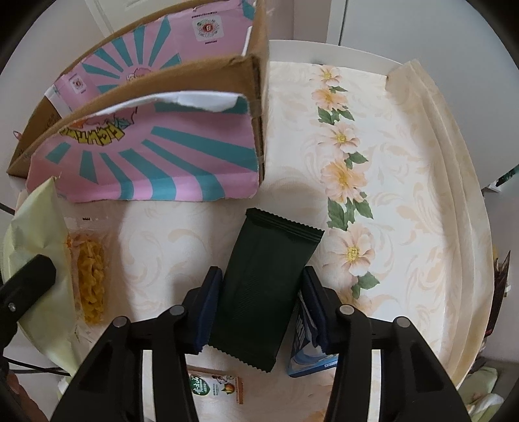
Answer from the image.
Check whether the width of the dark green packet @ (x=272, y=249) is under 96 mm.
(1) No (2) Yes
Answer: (2) Yes
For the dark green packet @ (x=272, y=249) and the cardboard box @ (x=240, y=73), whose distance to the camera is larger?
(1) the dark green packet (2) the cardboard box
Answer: (1) the dark green packet
